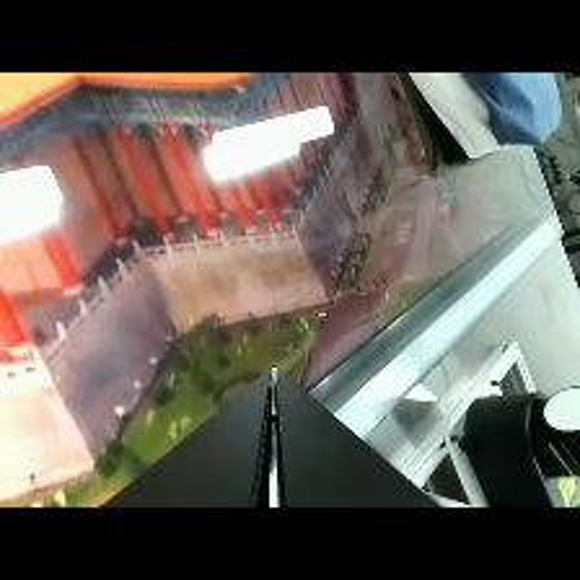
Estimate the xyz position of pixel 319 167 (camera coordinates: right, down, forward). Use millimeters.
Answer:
(51, -138, 644)

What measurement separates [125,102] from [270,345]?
23.5 cm

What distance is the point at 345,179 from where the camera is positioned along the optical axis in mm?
673

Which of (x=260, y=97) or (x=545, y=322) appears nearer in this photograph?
(x=260, y=97)

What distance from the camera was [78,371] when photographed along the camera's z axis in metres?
0.419

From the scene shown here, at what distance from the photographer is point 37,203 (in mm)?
419

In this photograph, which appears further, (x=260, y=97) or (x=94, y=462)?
(x=260, y=97)

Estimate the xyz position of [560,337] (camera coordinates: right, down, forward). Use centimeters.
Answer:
(46.4, 6.1, 99.4)

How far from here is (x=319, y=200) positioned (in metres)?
0.635

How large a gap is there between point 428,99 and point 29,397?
1.928 ft

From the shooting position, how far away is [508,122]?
0.780 m

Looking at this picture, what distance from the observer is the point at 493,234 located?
909 millimetres

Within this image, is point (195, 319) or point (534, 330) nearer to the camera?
point (195, 319)

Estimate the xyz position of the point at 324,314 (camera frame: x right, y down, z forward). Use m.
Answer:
(0.053, 0.014, 0.610)

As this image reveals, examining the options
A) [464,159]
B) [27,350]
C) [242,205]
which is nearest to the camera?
[27,350]

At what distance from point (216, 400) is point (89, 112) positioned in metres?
0.239

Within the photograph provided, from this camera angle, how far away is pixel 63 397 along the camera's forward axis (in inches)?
16.07

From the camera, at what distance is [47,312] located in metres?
0.411

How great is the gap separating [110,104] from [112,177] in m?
0.059

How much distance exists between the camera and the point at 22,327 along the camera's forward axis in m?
0.397

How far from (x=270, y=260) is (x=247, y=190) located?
0.067m

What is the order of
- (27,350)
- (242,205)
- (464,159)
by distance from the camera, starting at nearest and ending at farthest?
(27,350)
(242,205)
(464,159)

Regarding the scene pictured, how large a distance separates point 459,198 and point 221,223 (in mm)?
444
